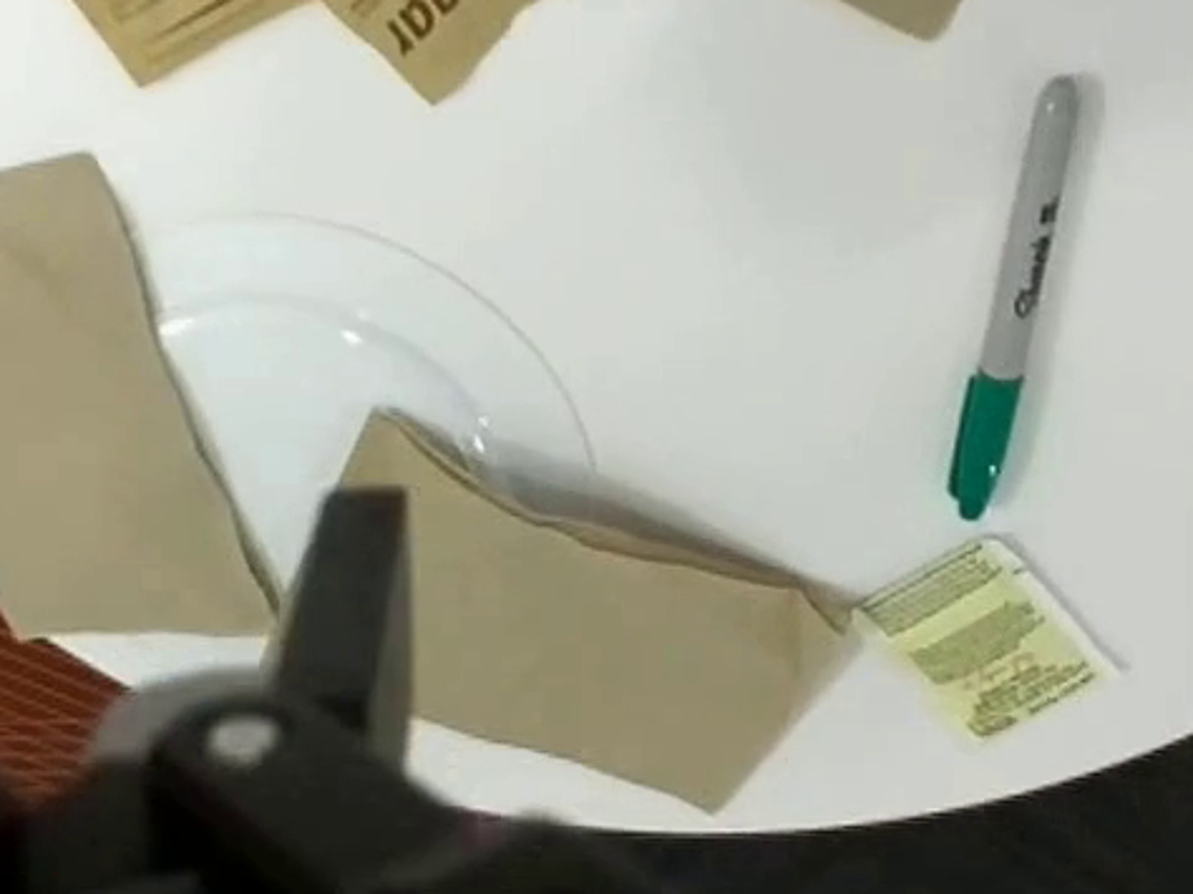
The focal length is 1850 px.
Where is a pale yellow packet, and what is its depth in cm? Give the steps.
Pixel: (982, 635)
Edges: (926, 689), (1043, 589)
Span in pixels = sqrt((1043 - 926)^2 + (689 - 589)^2) = 154 px
Real span: about 4.9 cm
Distance = focal length * real span / span in pixels = 1850 * 4.9 / 154 = 58.9 cm
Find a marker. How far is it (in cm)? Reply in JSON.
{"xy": [1018, 290], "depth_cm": 49.2}
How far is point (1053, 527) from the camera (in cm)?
53.9
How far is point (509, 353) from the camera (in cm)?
53.3
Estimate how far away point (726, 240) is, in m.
0.507
